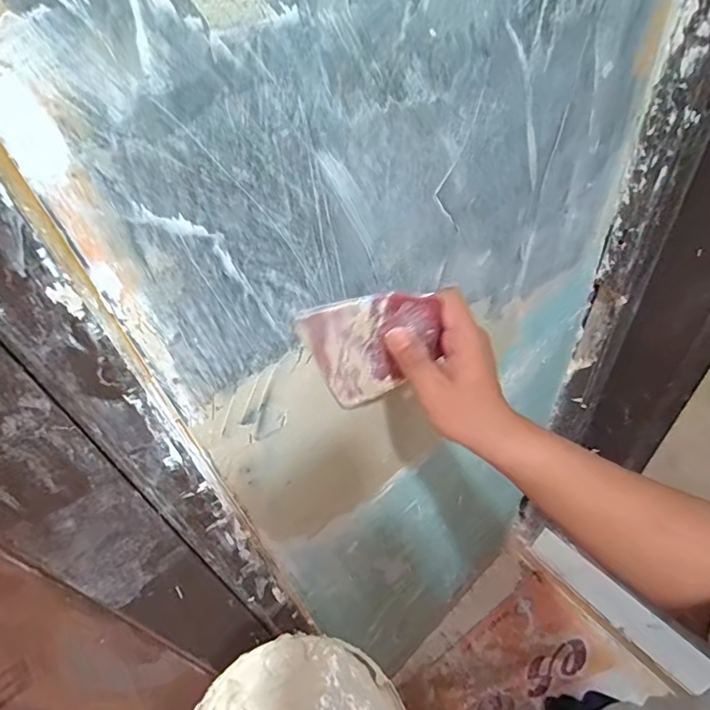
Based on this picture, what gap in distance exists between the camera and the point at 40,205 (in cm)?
20.6

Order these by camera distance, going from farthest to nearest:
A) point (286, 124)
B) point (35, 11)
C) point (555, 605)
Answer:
point (555, 605)
point (286, 124)
point (35, 11)

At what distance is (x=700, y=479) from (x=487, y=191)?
30.56 inches

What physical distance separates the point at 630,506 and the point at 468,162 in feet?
0.98

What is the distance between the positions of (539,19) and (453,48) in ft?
0.30

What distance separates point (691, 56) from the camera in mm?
446

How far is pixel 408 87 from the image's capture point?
28.9cm

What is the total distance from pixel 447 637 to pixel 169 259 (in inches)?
53.05

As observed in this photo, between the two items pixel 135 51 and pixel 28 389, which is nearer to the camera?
pixel 135 51

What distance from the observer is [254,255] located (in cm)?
28.5

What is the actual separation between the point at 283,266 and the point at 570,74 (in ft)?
0.97

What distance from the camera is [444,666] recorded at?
1.24 meters

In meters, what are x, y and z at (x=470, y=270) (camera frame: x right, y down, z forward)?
(0.110, -0.081, 0.454)

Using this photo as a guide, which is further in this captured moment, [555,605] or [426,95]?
[555,605]

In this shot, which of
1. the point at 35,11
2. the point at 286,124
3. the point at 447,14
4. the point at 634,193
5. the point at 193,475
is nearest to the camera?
the point at 35,11

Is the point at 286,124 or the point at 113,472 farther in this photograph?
the point at 113,472

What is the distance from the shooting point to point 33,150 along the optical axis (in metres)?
0.19

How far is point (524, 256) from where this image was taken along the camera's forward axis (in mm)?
506

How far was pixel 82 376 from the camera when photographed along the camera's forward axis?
10.25 inches

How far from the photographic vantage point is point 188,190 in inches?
9.39

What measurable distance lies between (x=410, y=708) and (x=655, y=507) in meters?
1.08

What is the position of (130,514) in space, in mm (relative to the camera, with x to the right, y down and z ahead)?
(-156, 110, 347)

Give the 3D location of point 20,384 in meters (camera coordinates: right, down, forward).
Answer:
(-0.166, 0.014, 0.249)
